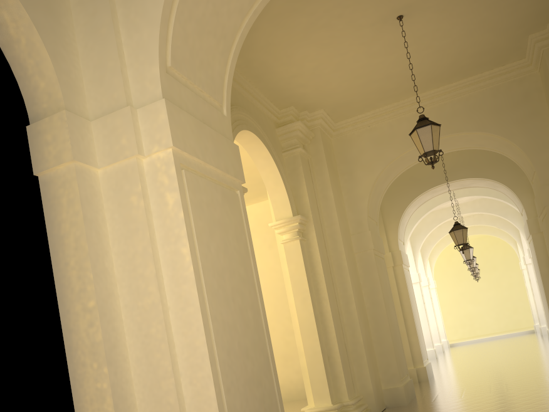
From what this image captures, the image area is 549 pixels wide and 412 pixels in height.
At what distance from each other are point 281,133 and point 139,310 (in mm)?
7717

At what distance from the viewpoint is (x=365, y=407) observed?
1069cm

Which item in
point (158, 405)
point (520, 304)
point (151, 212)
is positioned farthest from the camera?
point (520, 304)

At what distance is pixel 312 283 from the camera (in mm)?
11068

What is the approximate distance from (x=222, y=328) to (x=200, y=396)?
642mm

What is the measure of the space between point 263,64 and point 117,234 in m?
6.05

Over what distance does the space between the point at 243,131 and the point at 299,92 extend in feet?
6.66

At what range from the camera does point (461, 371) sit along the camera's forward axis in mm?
16586

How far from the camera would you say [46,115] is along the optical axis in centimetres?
483

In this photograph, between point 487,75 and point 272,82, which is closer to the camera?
point 272,82

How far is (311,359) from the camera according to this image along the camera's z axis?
412 inches

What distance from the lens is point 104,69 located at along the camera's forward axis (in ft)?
16.6

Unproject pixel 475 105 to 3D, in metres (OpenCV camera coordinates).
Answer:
(4.29, -2.09, 12.32)

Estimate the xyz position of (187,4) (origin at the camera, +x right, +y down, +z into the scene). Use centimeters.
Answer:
(-79, -179, 534)

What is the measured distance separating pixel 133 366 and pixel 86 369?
38 cm

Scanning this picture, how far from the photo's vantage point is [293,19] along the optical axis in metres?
8.95

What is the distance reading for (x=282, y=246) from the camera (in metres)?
11.5

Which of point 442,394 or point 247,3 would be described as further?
point 442,394

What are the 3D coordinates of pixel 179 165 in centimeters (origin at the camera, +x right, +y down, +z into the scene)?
(-82, -34, 483)

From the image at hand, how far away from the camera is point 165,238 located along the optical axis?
4671mm

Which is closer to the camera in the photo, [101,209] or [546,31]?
[101,209]

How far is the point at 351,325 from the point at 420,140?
14.4 ft

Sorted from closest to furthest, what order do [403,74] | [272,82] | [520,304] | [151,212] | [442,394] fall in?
[151,212] < [272,82] < [403,74] < [442,394] < [520,304]
